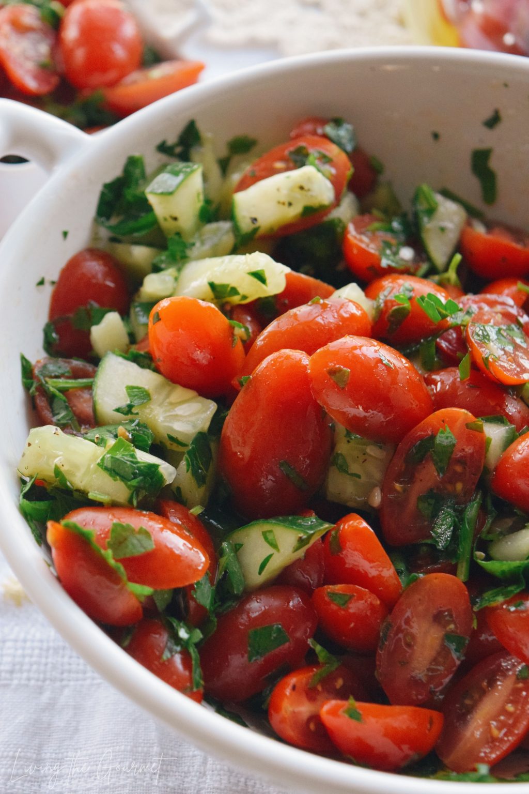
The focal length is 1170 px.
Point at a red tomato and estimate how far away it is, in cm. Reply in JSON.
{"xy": [273, 442], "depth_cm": 22.7}
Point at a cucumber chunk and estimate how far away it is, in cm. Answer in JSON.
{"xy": [274, 546], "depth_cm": 21.8}
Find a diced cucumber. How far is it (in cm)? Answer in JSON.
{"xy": [83, 464], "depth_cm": 22.3}
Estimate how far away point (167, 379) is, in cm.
24.0
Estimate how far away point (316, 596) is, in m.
0.219
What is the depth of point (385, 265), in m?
0.265
